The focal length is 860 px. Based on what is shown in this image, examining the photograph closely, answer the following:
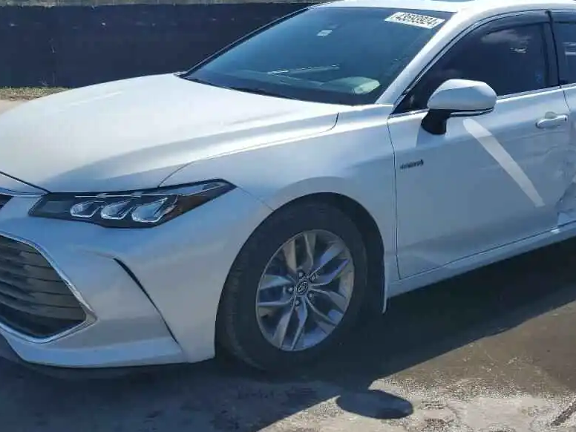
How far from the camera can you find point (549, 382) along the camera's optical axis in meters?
3.85

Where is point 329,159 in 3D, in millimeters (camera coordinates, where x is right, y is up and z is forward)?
(182, 243, 3707)

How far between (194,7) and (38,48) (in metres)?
2.78

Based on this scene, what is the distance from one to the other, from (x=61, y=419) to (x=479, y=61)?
106 inches

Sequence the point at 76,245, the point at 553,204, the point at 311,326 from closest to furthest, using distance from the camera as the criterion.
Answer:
the point at 76,245 → the point at 311,326 → the point at 553,204

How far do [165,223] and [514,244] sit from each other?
2.18 metres

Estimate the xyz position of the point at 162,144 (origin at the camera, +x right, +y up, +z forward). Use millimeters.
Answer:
(-508, 292, 3520)

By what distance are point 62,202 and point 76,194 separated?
60 mm

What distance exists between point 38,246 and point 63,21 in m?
12.6

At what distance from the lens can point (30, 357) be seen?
3359 millimetres

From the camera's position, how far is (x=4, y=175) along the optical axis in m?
3.59

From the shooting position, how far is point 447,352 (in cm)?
414

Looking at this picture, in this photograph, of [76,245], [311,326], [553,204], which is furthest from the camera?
[553,204]

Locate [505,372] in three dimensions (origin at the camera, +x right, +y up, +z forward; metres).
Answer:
(1.00, -0.72, 3.94)

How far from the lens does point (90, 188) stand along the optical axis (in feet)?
11.0

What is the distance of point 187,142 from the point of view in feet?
11.6

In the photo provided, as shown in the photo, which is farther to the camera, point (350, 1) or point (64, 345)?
point (350, 1)

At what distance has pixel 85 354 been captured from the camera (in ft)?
10.9

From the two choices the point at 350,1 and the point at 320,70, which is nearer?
the point at 320,70

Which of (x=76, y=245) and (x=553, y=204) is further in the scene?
(x=553, y=204)

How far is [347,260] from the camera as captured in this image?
3892 millimetres

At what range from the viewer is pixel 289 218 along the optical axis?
3.61 m

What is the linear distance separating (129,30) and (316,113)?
12158mm
